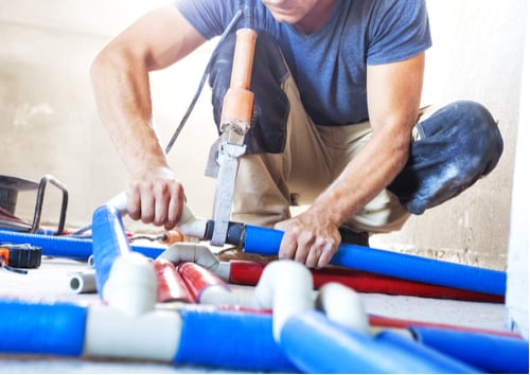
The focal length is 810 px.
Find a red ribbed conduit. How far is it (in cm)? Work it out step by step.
Location: (363, 282)
Edges: (231, 269), (502, 297)
Size in pixels = sqrt((502 - 231)^2 + (297 - 269)^2) = 272 px
Physical size: about 39.6 cm
Depth = focal length * physical size / size in pixels = 810 * 39.6 / 272 = 117.9 cm
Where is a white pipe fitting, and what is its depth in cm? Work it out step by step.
Location: (131, 334)
Edges: (85, 333), (179, 336)
Size in pixels = sqrt((179 - 85)^2 + (336 - 333)^2) = 94 px
Physical size: about 8.5 cm
Depth = focal length * physical size / size in pixels = 810 * 8.5 / 94 = 73.2 cm
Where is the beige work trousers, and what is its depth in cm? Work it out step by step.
Location: (308, 173)
Edges: (239, 166), (395, 196)
Size in pixels = sqrt((395 - 239)^2 + (196 - 166)^2) = 159 px
Physical size: about 29.3 cm
Depth = focal length * physical size / size in pixels = 810 * 29.3 / 159 = 149.3 cm
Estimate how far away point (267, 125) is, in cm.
138.9
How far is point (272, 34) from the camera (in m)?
1.398
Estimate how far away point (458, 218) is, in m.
1.819
